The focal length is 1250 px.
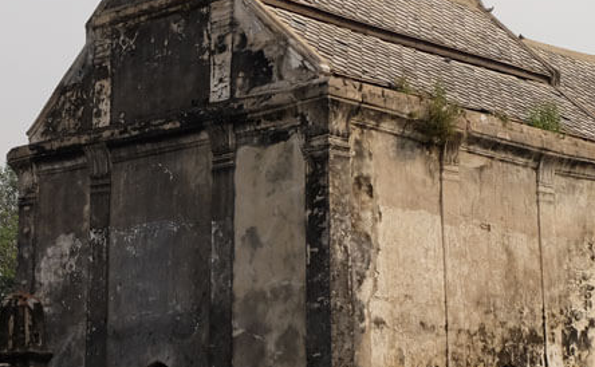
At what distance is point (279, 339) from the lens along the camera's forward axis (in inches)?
478

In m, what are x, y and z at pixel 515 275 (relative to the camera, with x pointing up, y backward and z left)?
(-1.02, -13.96, -2.42)

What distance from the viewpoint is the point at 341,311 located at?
11806mm

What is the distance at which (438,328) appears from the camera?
1285 centimetres

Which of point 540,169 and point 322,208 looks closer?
point 322,208

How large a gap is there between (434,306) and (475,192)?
1496mm

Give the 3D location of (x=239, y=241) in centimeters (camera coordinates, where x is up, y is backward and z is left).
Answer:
(-60, -1270, 60)

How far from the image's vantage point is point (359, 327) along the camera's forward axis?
39.3 ft

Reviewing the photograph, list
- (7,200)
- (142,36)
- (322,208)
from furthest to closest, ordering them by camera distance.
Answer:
(7,200), (142,36), (322,208)

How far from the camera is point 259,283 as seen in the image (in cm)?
1244

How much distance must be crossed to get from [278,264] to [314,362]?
1099 mm

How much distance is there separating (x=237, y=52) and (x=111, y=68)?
6.71 feet

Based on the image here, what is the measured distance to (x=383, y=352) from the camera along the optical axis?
1217cm

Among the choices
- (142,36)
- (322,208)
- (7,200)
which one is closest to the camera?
(322,208)

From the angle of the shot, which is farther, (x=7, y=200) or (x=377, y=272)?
(x=7, y=200)

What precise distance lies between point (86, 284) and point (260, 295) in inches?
105

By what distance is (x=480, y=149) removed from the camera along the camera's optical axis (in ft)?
45.2

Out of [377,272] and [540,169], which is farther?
[540,169]

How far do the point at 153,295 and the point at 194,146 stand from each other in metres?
1.67

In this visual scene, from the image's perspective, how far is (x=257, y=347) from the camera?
40.4ft

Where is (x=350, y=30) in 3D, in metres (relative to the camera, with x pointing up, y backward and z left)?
(1.78, -14.50, -0.61)

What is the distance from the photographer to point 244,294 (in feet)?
41.2

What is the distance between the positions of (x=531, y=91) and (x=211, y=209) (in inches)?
202
